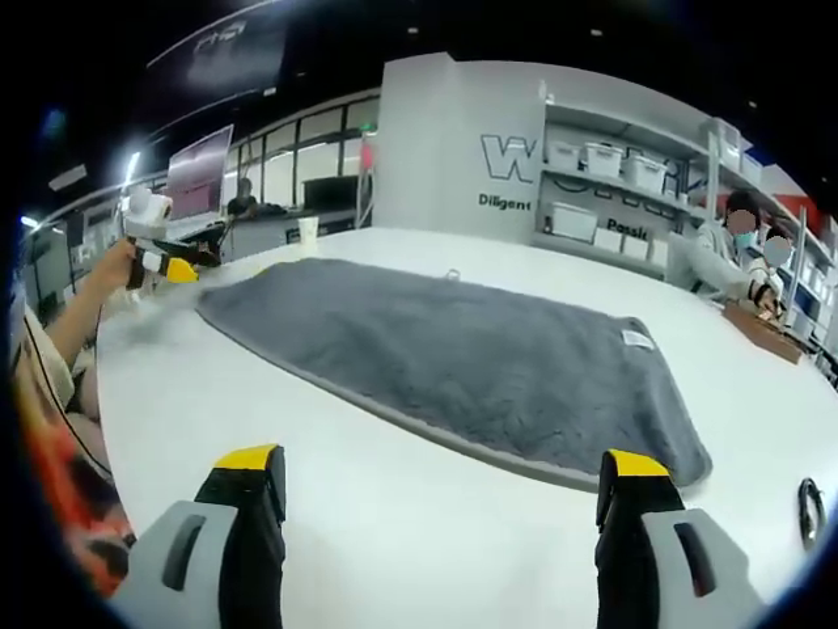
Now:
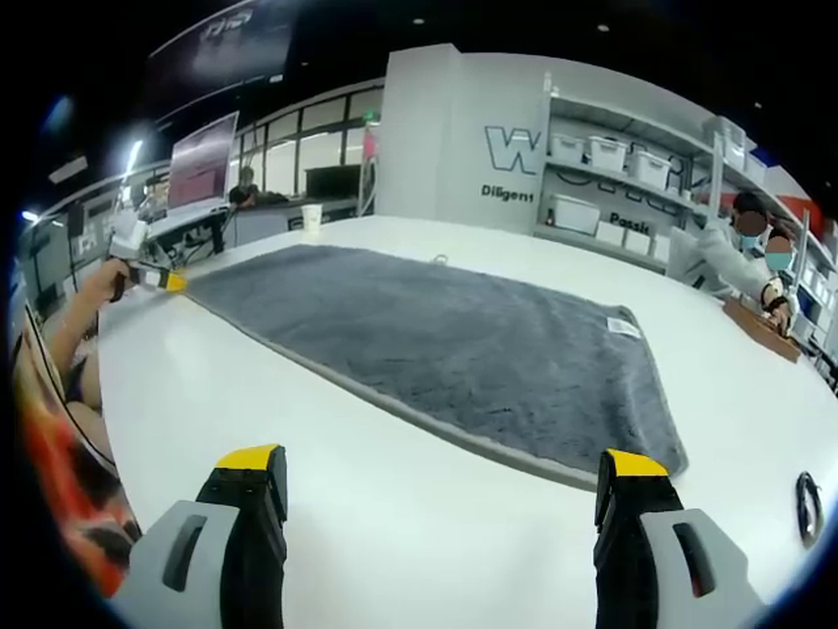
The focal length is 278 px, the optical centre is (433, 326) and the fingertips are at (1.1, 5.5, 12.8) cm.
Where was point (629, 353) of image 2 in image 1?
[648, 364]
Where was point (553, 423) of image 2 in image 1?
[578, 436]
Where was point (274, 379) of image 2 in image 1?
[278, 391]
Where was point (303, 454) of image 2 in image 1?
[306, 464]
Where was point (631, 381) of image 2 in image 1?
[656, 393]
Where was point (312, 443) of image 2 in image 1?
[316, 452]
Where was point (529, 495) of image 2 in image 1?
[538, 503]
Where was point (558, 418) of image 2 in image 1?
[583, 431]
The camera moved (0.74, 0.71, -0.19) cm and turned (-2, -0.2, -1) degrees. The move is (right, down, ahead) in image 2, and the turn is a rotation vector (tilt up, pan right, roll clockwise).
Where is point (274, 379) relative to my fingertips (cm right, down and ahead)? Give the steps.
Match in image 1: (278, 391)
Lens distortion: too large to triangulate
Depth ~ 20.3 cm
Right of the camera ~ -13.4 cm
Down from the camera ~ 4.5 cm
Offset = (right, down, depth) - fingertips = (-13.4, 4.5, 20.3) - (1.1, 5.5, 12.8) = (-14.5, -1.0, 7.5) cm
Is that point where the fingertips would close? no
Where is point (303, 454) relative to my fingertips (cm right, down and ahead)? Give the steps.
Match in image 1: (306, 464)
Lens distortion: too large to triangulate
Depth ~ 14.6 cm
Right of the camera ~ -8.1 cm
Down from the camera ~ 8.0 cm
Offset = (right, down, depth) - fingertips = (-8.1, 8.0, 14.6) - (1.1, 5.5, 12.8) = (-9.2, 2.5, 1.8) cm
Is that point where the fingertips would close? no
